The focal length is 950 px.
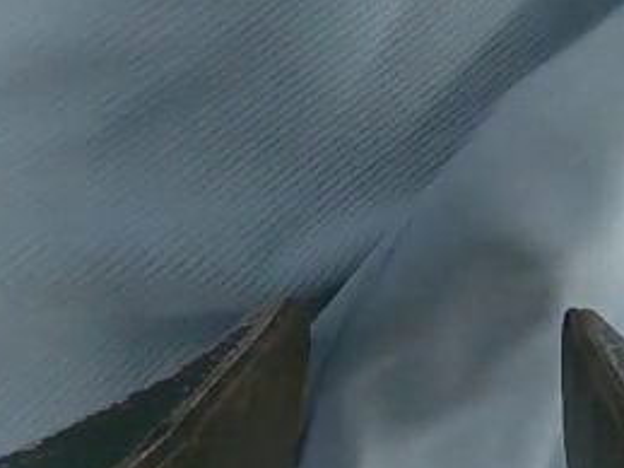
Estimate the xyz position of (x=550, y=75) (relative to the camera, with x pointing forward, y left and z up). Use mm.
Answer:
(153, -40, 26)

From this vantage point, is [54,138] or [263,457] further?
[54,138]

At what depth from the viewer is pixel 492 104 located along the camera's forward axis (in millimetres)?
173

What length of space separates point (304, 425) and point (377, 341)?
0.019 metres

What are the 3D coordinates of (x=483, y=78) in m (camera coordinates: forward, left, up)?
(0.172, -0.032, 0.029)

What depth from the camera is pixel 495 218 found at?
0.156 meters

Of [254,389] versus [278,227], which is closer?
[254,389]

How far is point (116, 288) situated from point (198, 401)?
2.35 inches

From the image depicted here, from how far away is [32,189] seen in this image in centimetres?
15.3

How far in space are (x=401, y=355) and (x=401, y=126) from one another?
0.041 meters

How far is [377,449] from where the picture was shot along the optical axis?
0.539ft

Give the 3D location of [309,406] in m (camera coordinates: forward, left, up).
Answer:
(0.165, 0.000, -0.029)

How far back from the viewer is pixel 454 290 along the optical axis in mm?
160

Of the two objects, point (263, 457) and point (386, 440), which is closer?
point (263, 457)

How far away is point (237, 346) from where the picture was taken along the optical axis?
0.406 ft

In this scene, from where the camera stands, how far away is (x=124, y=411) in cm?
10.3

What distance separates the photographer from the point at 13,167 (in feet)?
0.498

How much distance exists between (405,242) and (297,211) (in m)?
0.020

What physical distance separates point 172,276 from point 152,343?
12 millimetres

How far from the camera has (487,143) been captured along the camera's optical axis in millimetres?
155
